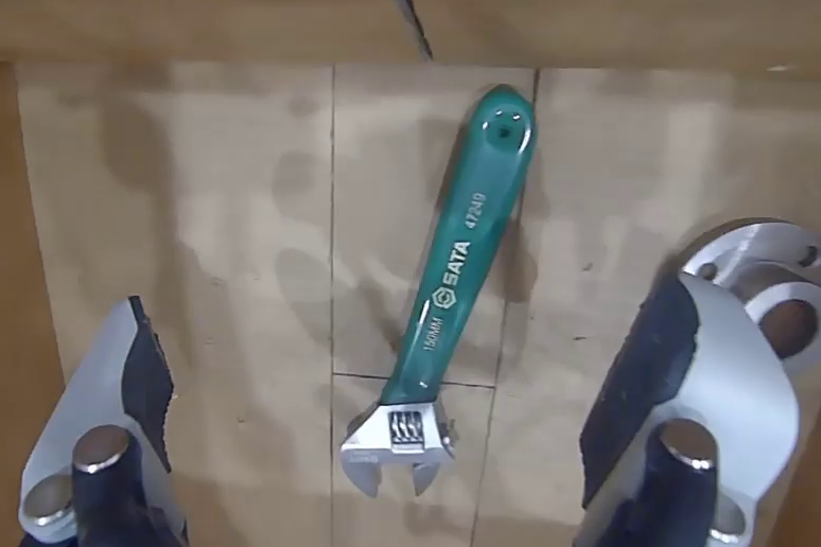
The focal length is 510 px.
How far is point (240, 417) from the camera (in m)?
0.201
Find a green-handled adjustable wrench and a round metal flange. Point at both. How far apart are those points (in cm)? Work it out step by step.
Green-handled adjustable wrench: at (407, 426), depth ≈ 17.5 cm
Round metal flange: at (784, 270), depth ≈ 14.4 cm
Gap across the image ≈ 12.3 cm
Depth gap = 17.5 − 14.4 = 3.1 cm
Distance = √(gap across the image² + depth gap²) = √(12.3² + 3.1²) = 12.7 cm
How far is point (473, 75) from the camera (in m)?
0.153
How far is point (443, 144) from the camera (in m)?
0.160
